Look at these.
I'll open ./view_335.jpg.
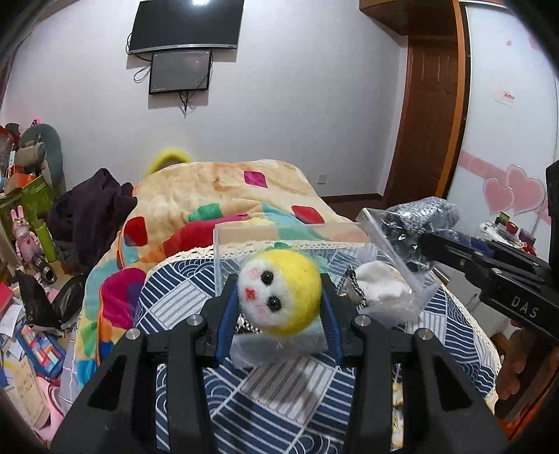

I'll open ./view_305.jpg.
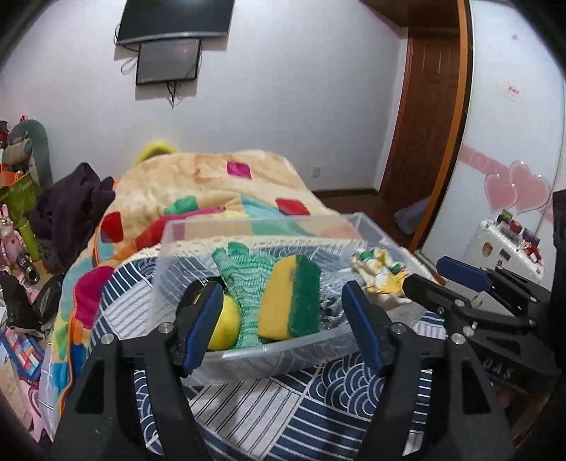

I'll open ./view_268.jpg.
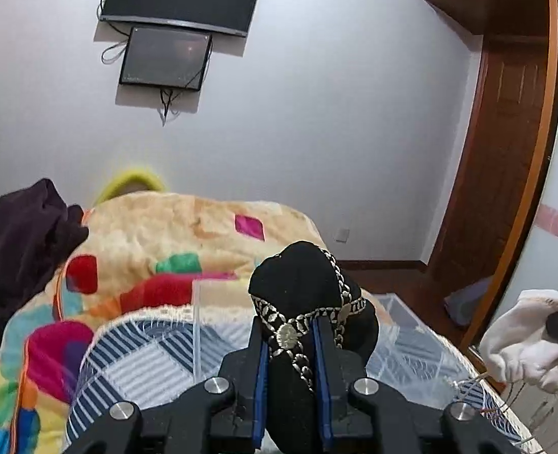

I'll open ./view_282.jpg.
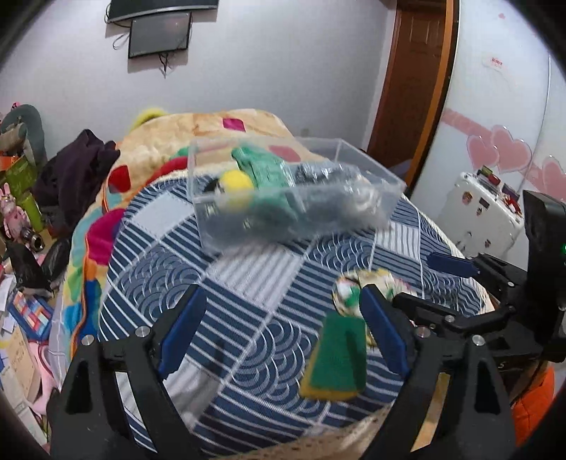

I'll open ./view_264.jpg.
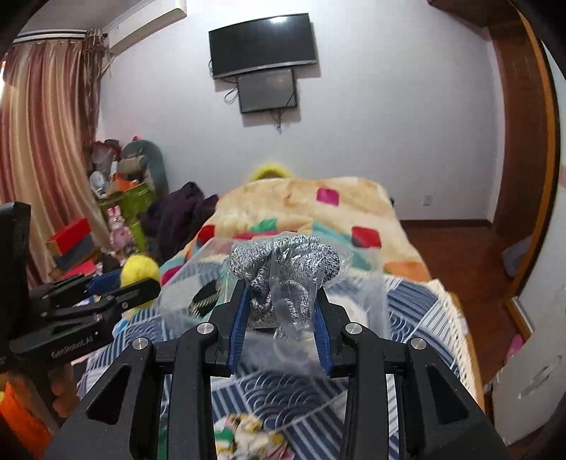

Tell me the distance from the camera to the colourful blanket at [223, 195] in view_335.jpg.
It's about 64.6 cm away.
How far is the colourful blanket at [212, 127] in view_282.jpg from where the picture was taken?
Somewhere near 67.6 cm.
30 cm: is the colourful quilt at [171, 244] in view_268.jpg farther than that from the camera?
yep
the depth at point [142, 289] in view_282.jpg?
Approximately 16.9 cm.
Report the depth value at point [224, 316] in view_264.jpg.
The camera is 8.8 cm from point [224, 316] in view_264.jpg.
